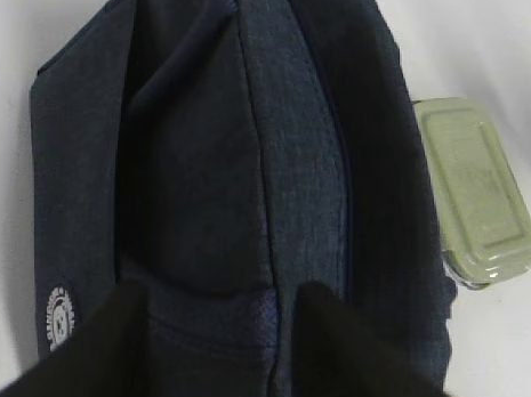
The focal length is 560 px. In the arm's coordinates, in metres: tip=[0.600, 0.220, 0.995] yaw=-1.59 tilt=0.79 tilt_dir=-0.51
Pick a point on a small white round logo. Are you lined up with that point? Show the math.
Small white round logo: pixel (57, 315)
Spot straight below the gripper: (45, 331)
Error right in the picture ≈ -0.006 m, ignoring height (the point only appears right of the landing spot because of the viewpoint)
Error up in the picture ≈ 0.006 m
Picture right, in the arm's axes = (cos(yaw), sin(yaw)) = (cos(-1.59), sin(-1.59)) = (-0.019, -1.000)
Picture up, in the arm's axes = (-sin(yaw), cos(yaw)) = (1.000, -0.019)
Move = error right * picture right + error up * picture up = -0.006 * (-0.019, -1.000) + 0.006 * (1.000, -0.019) = (0.006, 0.006) m
New position = tip + move = (0.600, 0.220) + (0.006, 0.006) = (0.606, 0.226) m
Distance to move = sqrt(0.006^2 + 0.006^2) = 0.008 m
Lined up (within 0.02 m)? 0.008 < 0.02, so yes
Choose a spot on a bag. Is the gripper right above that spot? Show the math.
Bag: pixel (280, 131)
Spot straight below the gripper: (45, 331)
Error right in the picture ≈ 0.033 m
Error up in the picture ≈ 0.058 m
Picture right, in the arm's axes = (cos(yaw), sin(yaw)) = (cos(-1.59), sin(-1.59)) = (-0.019, -1.000)
Picture up, in the arm's axes = (-sin(yaw), cos(yaw)) = (1.000, -0.019)
Move = error right * picture right + error up * picture up = 0.033 * (-0.019, -1.000) + 0.058 * (1.000, -0.019) = (0.057, -0.034) m
New position = tip + move = (0.600, 0.220) + (0.057, -0.034) = (0.657, 0.186) m
Distance to move = sqrt(0.057^2 + (-0.034)^2) = 0.066 m
Lined up (within 0.02 m)? 0.066 >= 0.02, so no
